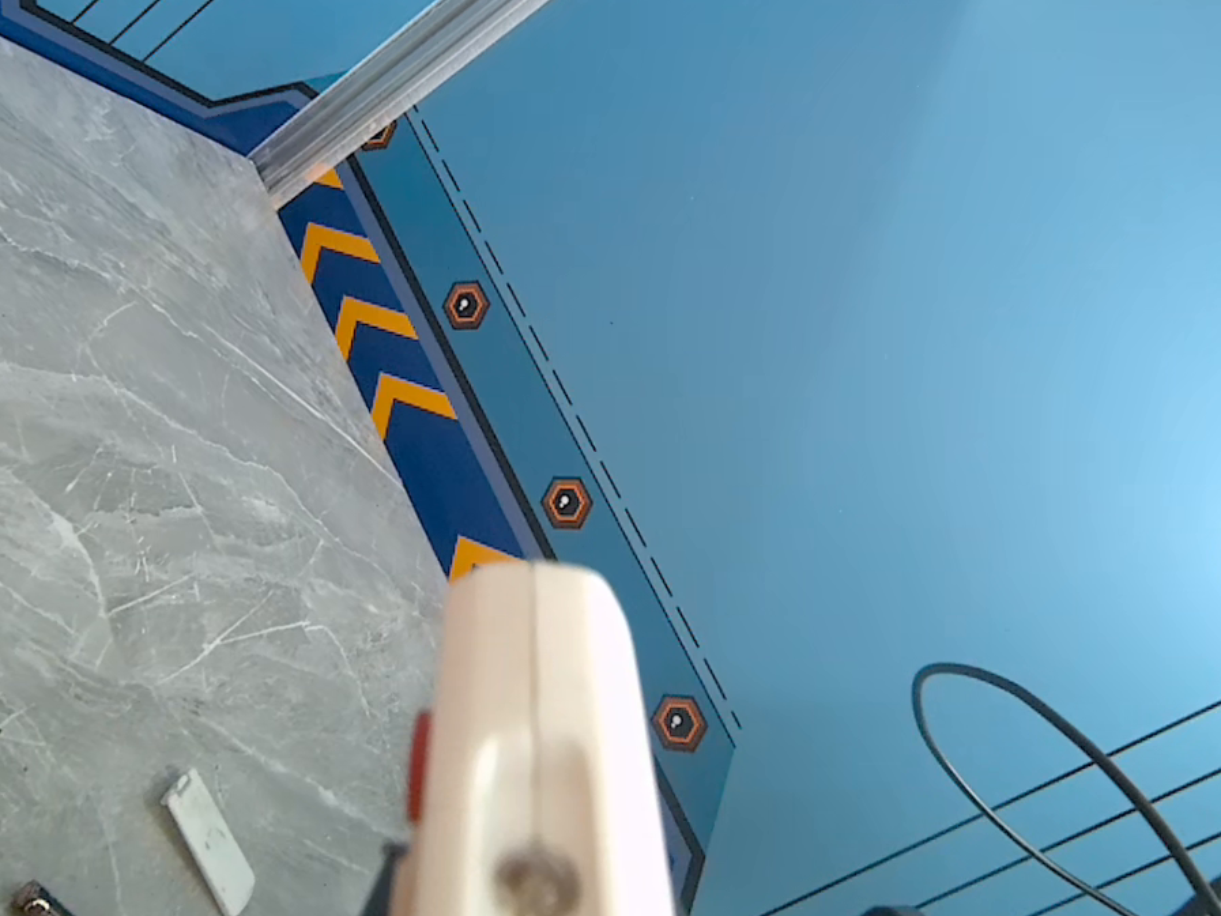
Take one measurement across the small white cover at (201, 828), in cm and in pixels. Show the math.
Real size ≈ 6.4 cm
Edge pixels: (174, 777), (244, 908)
Size in pixels = √((244 - 174)² + (908 - 777)²) = 149 px
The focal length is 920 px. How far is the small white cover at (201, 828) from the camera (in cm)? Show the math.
Depth = focal length × real size / size in pixels = 920 × 6.4 / 149 = 39.5 cm
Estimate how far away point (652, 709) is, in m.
0.781
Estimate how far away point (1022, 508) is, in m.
0.699
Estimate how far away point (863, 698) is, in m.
0.727
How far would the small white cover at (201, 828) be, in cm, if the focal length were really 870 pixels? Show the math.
Depth = focal length × real size / size in pixels = 870 × 6.4 / 149 = 37.4 cm
